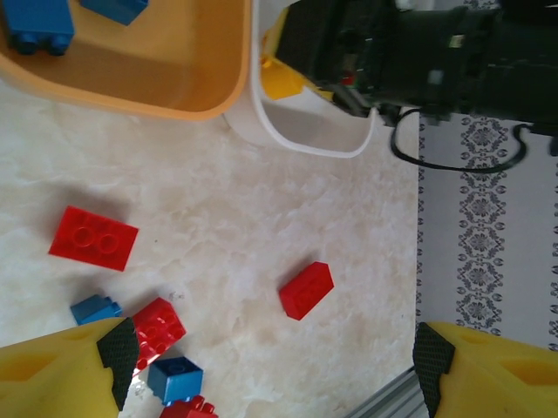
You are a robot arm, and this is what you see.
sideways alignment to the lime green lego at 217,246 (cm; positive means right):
no lime green lego visible
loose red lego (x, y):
305,290
